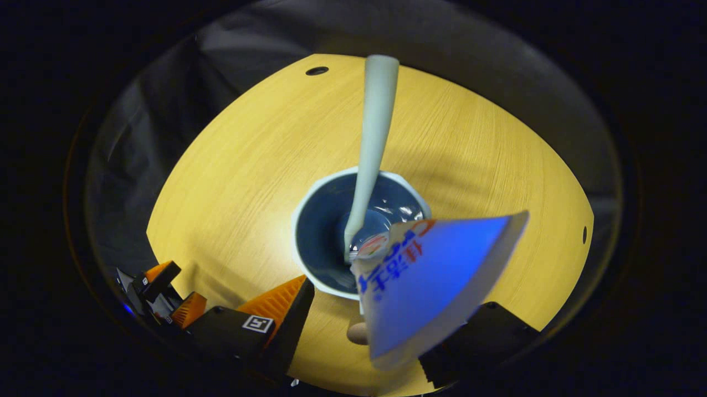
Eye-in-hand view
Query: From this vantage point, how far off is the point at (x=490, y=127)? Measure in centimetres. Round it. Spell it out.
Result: Twenty centimetres
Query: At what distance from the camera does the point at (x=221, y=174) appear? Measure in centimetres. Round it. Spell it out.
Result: Twenty-one centimetres
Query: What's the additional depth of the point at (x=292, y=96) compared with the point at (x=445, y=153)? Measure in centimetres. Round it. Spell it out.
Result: Six centimetres
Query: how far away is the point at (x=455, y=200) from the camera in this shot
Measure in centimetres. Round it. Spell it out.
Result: Eighteen centimetres
